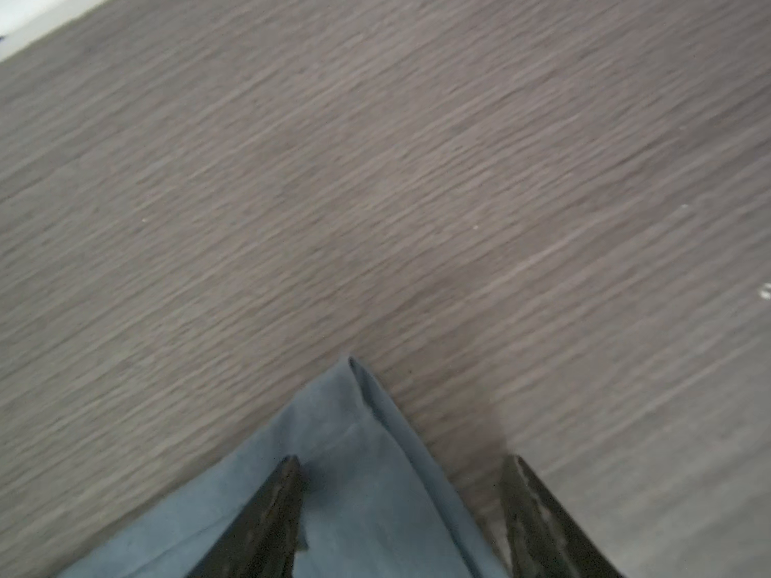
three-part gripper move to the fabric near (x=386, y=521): left 0.4 centimeters / down 1.4 centimeters / back 0.4 centimeters
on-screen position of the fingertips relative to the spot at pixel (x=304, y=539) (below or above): above
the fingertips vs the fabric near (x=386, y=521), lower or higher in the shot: higher
